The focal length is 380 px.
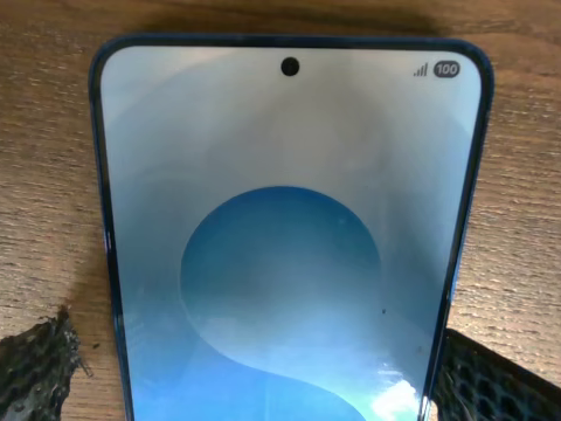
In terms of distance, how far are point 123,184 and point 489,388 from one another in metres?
0.08

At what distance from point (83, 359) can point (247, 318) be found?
4.9cm

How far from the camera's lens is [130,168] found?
73 mm

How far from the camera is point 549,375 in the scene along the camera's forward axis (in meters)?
0.11

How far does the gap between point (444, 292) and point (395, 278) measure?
1.2 cm

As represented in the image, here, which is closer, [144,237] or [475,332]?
[144,237]

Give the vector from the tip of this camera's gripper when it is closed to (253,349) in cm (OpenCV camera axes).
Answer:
(0.1, -0.2, -0.7)

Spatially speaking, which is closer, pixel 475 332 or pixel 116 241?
pixel 116 241

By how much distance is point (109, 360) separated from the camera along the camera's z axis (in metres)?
0.10

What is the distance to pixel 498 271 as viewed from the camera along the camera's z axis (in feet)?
0.32

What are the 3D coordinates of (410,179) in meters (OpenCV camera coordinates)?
(0.026, -0.006, 0.078)

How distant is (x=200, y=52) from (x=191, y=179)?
0.02 metres

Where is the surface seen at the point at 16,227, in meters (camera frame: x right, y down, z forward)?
(-0.063, 0.004, 0.086)

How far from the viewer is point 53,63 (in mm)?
76

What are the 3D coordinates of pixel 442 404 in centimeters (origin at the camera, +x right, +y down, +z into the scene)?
(4.0, 4.8, 9.6)

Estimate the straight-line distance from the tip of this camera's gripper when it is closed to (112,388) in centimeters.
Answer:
4.2

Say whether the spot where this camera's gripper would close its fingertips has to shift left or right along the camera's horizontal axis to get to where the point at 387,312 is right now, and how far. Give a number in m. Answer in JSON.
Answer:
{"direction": "right", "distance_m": 0.031}

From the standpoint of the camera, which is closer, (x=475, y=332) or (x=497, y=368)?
(x=497, y=368)

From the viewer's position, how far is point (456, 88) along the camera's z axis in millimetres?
73

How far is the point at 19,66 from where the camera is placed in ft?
0.25

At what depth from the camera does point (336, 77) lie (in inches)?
2.79

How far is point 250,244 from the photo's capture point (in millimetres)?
80

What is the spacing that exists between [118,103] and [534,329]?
11.5cm
